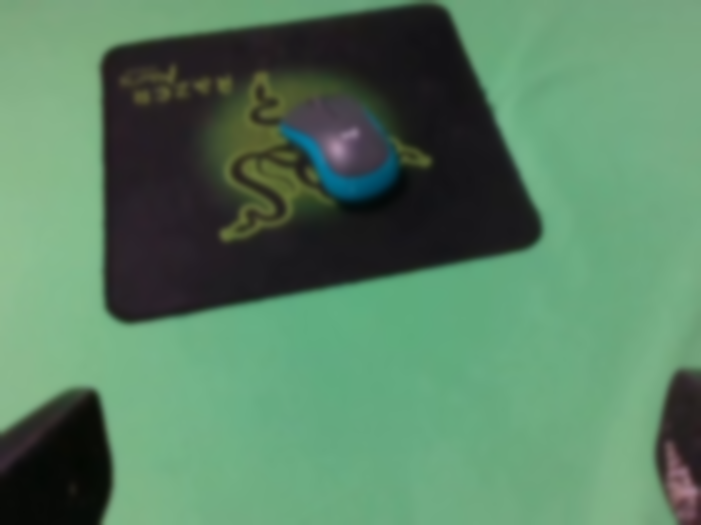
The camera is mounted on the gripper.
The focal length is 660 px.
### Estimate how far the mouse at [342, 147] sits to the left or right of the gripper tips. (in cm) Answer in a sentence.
To line the gripper up with the mouse at [342, 147], it needs to move 1.1 centimetres left.

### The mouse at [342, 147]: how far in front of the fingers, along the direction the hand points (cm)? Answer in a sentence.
To be level with the mouse at [342, 147], the gripper must still advance 31.0 centimetres.

